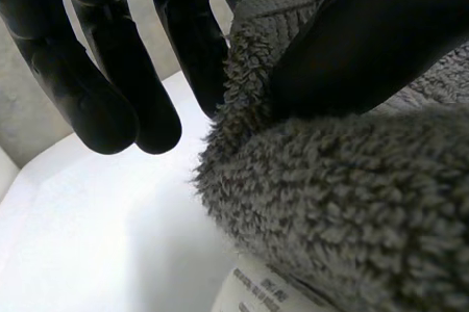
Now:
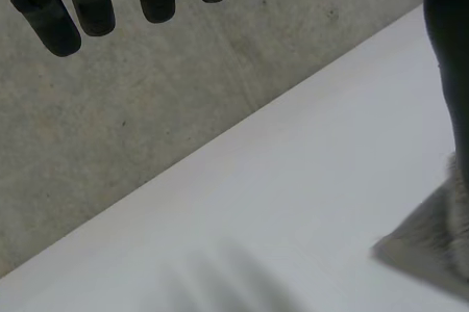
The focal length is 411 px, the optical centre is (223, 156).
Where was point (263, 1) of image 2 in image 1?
out of view
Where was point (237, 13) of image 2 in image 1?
out of view
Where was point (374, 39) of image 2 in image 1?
out of view
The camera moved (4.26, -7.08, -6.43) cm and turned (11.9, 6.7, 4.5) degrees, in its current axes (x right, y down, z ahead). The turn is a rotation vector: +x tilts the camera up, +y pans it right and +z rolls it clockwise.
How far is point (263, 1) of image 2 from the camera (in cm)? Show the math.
Same point in image 1: out of view, so can't triangulate
Estimated depth ~ 69.1 cm
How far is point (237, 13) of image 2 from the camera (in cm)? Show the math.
Same point in image 1: out of view, so can't triangulate
Estimated depth ~ 67.8 cm
